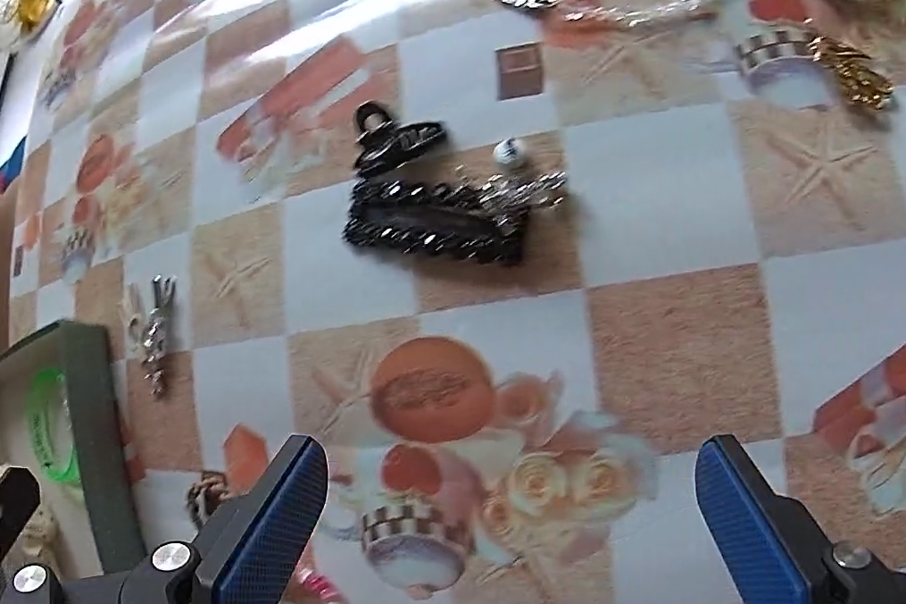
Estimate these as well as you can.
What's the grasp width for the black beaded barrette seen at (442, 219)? I'd estimate 2.8 centimeters.
